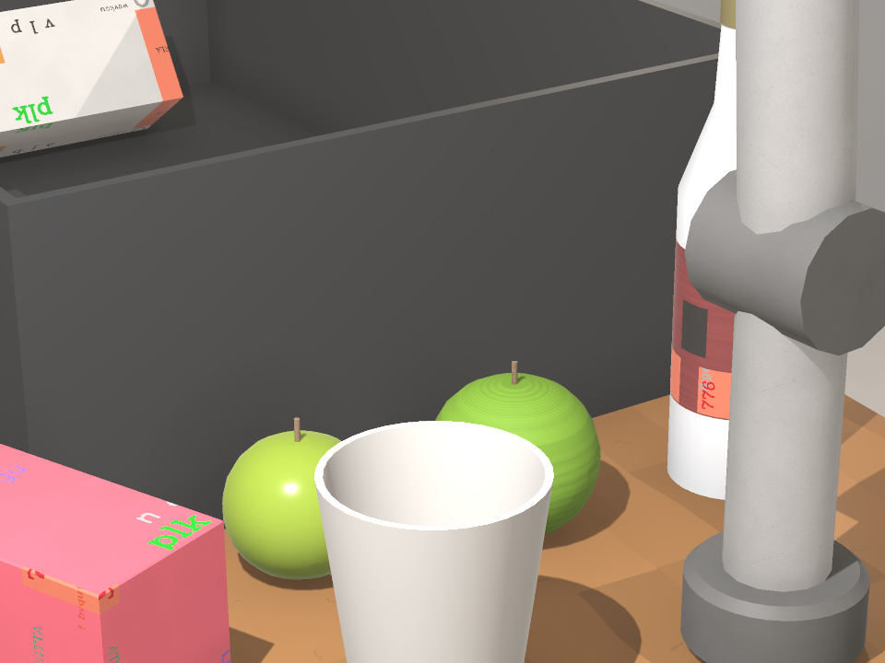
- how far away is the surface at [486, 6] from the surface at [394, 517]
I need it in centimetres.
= 49.2
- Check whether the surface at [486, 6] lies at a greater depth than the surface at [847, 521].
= yes
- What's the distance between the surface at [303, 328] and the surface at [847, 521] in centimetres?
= 25.5
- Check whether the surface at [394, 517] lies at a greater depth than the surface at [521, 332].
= no
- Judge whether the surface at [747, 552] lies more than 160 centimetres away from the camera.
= no
